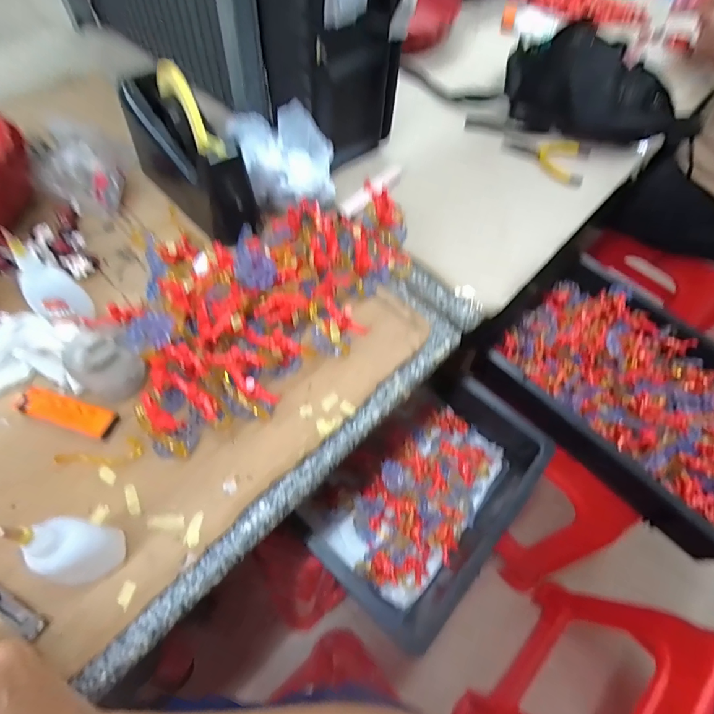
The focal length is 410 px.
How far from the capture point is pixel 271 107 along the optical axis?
49.2cm

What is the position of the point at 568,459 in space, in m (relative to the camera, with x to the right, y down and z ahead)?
(0.345, 0.167, 0.668)

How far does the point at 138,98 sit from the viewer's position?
0.438 m

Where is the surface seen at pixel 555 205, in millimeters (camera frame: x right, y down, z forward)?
(264, -201, 543)

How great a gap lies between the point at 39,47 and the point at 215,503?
82.0cm

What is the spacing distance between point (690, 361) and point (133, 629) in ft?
2.737

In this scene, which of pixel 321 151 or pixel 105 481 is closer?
pixel 105 481

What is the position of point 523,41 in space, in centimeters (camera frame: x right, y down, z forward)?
(29.8, -56.3, 73.1)

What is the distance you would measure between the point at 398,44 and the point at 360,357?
14.57 inches

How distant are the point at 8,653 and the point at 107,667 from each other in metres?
0.064

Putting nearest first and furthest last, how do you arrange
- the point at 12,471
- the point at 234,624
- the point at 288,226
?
1. the point at 12,471
2. the point at 288,226
3. the point at 234,624

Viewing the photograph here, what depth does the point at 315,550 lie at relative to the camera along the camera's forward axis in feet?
1.502

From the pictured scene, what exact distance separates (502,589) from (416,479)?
65.0 centimetres

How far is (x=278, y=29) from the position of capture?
16.78 inches

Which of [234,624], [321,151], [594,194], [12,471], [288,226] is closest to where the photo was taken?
[12,471]

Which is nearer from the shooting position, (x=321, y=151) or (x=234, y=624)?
(x=321, y=151)

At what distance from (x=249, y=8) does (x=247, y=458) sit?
44.3cm

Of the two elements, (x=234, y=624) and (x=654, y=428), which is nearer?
(x=654, y=428)

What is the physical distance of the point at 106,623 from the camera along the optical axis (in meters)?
0.274

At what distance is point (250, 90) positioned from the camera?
469mm

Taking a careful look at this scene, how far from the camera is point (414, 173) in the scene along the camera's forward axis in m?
0.556

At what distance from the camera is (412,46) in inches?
28.29

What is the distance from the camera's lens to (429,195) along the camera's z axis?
543mm
